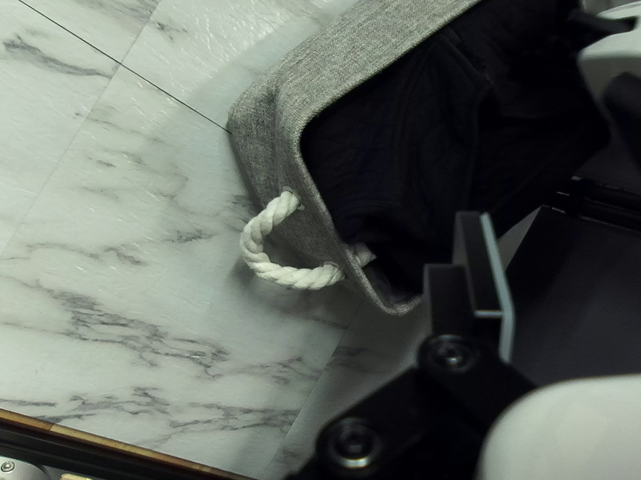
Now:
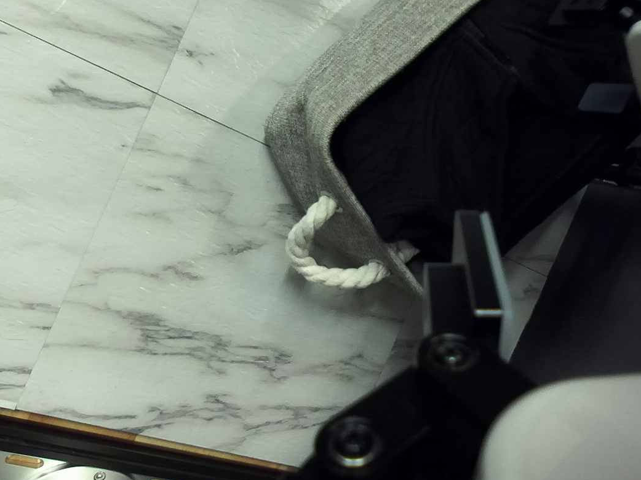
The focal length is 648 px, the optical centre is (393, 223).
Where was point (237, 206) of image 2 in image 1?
[191, 192]
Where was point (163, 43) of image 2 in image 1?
[134, 12]
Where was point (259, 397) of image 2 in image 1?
[190, 394]
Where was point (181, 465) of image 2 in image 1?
[97, 460]
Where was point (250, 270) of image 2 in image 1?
[196, 260]
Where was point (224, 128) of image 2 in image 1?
[187, 109]
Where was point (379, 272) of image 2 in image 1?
[334, 275]
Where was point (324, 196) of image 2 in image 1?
[286, 192]
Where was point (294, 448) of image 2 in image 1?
[221, 449]
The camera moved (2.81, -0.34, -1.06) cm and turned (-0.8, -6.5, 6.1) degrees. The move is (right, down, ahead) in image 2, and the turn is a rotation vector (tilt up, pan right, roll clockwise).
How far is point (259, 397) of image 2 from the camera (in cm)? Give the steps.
Same point in image 1: (190, 394)
Lens distortion: small
Corrected for the turn = (190, 394) rotated by (0.8, 6.5, -6.1) degrees = (287, 396)
Parallax in x = 287 - 259 = 28 px
Pixels from centre = 287 - 393 = -106 px
Depth = (focal length × move right - pixels from centre × move ahead) / parallax = (648 × 2.81 - (-106) × (-1.06)) / 28 = (1820.88 - 112.36) / 28 = 1708.52 / 28 = 61.0 cm
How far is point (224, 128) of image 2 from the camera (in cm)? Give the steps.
Same point in image 1: (187, 109)
Lens distortion: small
Corrected for the turn = (187, 109) rotated by (0.8, 6.5, -6.1) degrees = (254, 121)
Parallax in x = 254 - 224 = 30 px
Pixels from centre = 254 - 393 = -139 px
Depth = (focal length × move right - pixels from centre × move ahead) / parallax = (648 × 2.81 - (-139) × (-1.06)) / 30 = (1820.88 - 147.34) / 30 = 1673.54 / 30 = 55.8 cm
